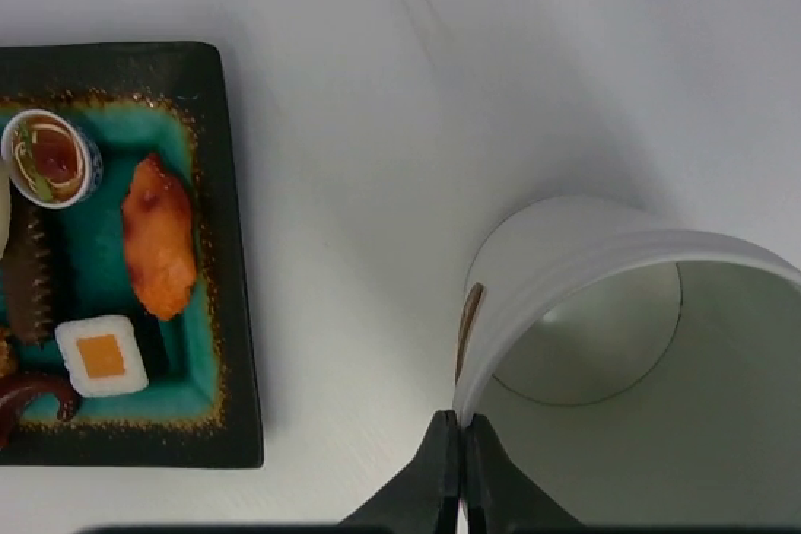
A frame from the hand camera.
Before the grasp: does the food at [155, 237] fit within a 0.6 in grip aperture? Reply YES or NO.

NO.

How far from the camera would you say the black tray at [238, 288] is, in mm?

Estimated at 276 mm.

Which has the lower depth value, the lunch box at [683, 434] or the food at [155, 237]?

The lunch box is the nearer one.

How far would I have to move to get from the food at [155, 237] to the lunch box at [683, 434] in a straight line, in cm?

I get 24.4 cm.

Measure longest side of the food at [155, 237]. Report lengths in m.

close to 0.078 m

